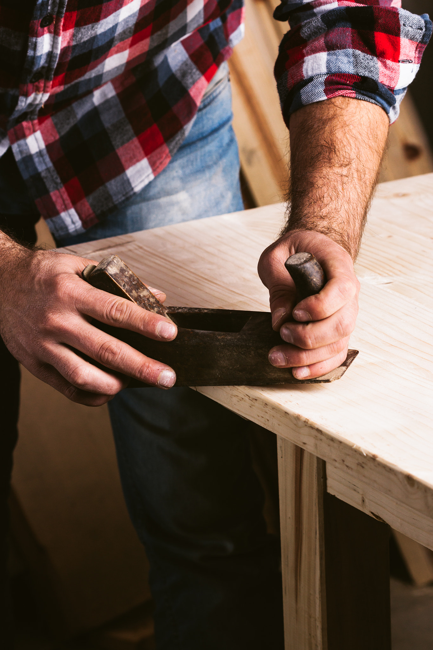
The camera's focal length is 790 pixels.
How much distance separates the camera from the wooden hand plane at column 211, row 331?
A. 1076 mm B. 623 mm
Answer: B.
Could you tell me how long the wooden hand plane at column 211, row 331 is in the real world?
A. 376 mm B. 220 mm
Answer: B.
